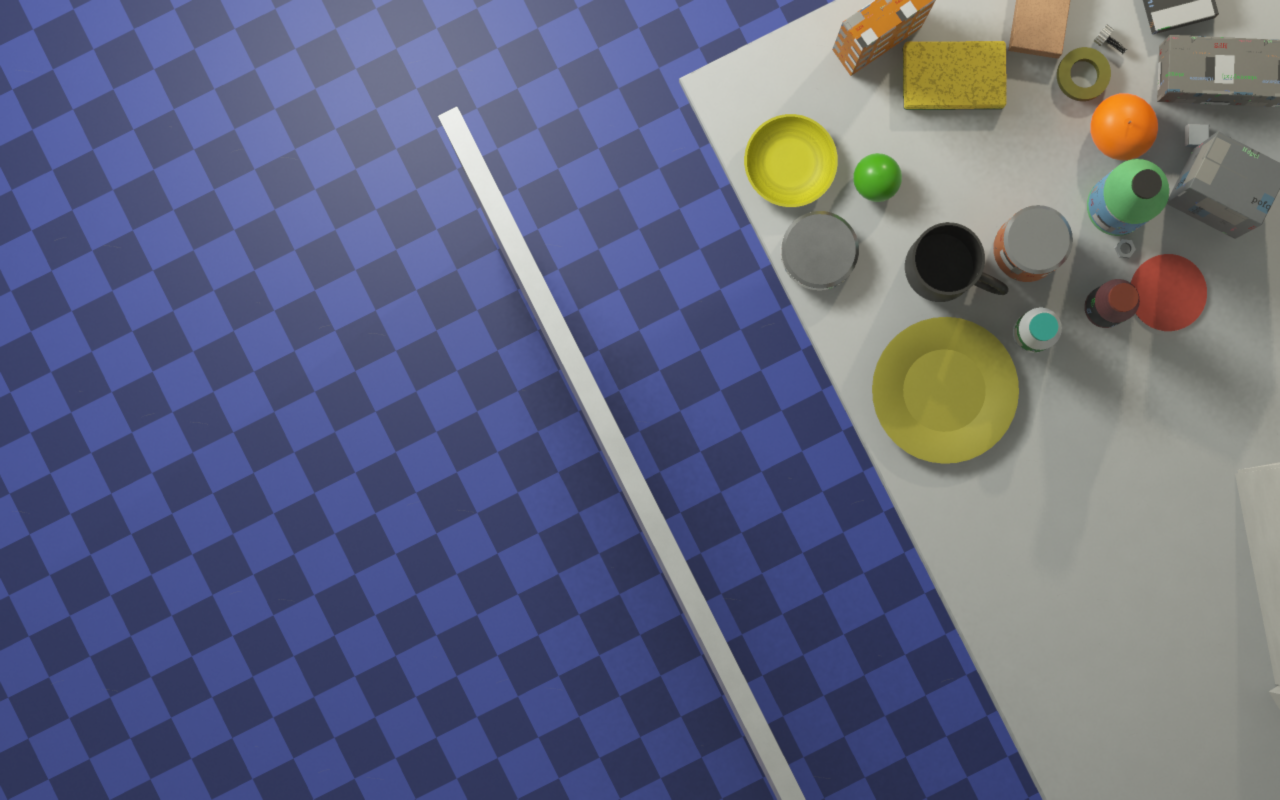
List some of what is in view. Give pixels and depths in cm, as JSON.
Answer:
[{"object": "cube", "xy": [1196, 134], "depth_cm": 350.3}, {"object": "box", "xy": [1227, 185], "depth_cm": 337.0}]

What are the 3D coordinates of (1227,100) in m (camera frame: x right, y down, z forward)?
(0.643, -0.328, 3.494)

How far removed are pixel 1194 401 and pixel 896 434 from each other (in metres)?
0.331

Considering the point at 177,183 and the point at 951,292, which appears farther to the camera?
the point at 177,183

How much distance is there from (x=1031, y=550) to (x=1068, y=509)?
0.061m

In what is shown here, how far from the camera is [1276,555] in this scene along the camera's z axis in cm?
336.2

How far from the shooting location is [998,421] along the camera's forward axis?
349.8 cm

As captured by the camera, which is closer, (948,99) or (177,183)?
(948,99)

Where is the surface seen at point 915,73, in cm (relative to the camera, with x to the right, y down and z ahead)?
(30.2, -35.8, 350.4)

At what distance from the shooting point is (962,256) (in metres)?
3.516

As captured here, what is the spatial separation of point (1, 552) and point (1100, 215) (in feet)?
5.092

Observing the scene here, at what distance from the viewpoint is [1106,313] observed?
3413 millimetres

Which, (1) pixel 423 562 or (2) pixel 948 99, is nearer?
(2) pixel 948 99

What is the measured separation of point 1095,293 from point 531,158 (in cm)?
98.9

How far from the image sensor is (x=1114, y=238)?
3.521 meters

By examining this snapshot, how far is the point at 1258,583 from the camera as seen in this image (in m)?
3.488

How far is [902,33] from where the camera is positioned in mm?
3456

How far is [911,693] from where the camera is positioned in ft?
13.590
